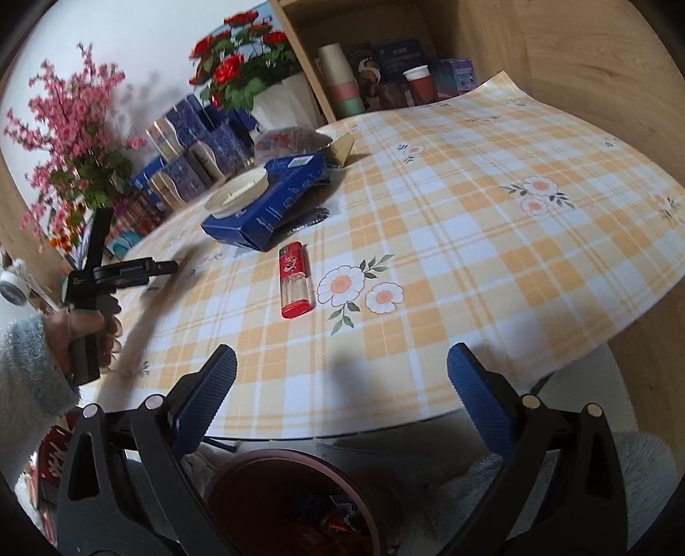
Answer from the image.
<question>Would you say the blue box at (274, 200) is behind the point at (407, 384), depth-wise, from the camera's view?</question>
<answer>yes</answer>
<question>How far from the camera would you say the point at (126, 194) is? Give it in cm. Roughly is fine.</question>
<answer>Its depth is about 83 cm.</answer>
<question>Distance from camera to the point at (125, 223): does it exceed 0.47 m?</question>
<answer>yes</answer>
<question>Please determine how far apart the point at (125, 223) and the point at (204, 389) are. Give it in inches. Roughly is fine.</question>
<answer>About 37 in.</answer>
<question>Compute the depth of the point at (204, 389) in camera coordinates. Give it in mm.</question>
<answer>Around 80 mm.</answer>
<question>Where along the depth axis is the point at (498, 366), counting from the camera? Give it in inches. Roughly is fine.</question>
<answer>5 in, roughly.</answer>
